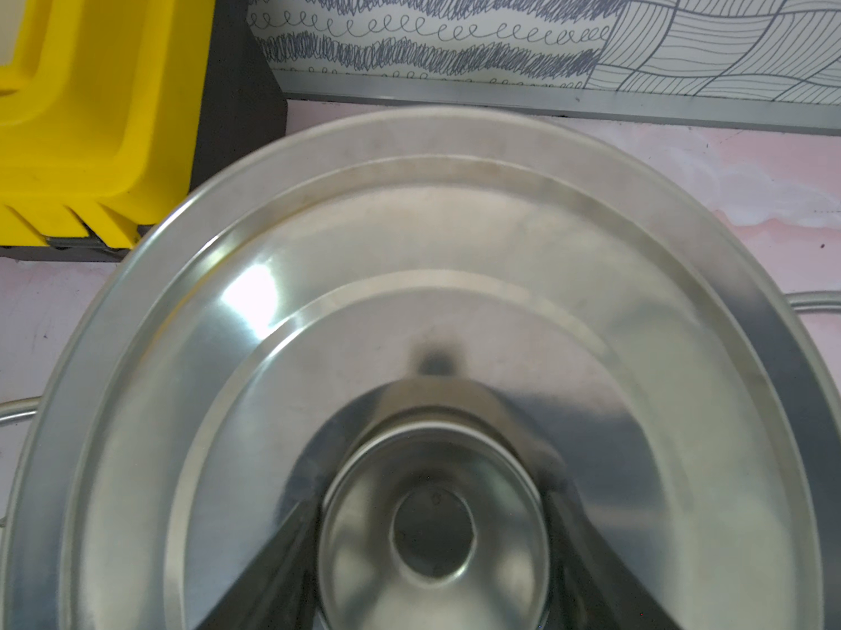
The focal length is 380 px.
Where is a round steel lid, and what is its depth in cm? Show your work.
Position in the image: (272, 329)
Edge pixels: (53, 375), (828, 377)
Span in the image = √((828 - 53)² + (377 - 375)²) = 775 px
Real span ≈ 24.0 cm
Distance from the camera = focal length × real span / span in the image = 380 × 24.0 / 775 = 11.8 cm
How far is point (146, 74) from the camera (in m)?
0.158
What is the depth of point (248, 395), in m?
0.117
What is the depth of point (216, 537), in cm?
11.1
